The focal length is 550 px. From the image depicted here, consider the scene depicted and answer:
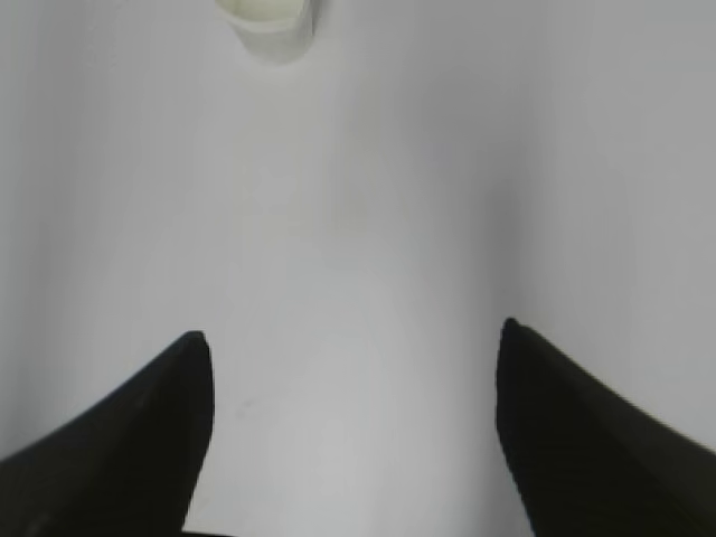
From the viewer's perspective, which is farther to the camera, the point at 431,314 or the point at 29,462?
the point at 431,314

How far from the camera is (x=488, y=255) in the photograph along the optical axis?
406 millimetres

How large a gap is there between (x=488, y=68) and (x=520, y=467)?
1.179ft

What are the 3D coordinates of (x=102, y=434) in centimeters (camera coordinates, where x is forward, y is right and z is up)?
(7.9, -3.7, -2.6)

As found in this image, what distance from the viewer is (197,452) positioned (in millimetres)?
108

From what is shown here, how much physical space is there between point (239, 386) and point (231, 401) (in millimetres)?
12

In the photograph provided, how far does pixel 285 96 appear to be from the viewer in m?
0.417

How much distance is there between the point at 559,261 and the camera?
0.404 metres

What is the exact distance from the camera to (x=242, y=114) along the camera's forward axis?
417 mm

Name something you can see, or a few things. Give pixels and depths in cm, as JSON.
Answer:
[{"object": "paper cup", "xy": [269, 29], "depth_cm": 36.6}]

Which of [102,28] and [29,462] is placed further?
[102,28]

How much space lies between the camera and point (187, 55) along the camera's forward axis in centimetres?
42.1

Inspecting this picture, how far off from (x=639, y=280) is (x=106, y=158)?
15.94 inches

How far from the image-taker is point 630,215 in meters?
0.405

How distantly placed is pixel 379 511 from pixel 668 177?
1.054 feet

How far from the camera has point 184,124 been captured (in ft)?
1.370

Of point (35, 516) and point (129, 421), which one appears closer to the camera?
point (35, 516)

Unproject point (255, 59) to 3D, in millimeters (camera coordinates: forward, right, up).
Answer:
(419, -80, 143)
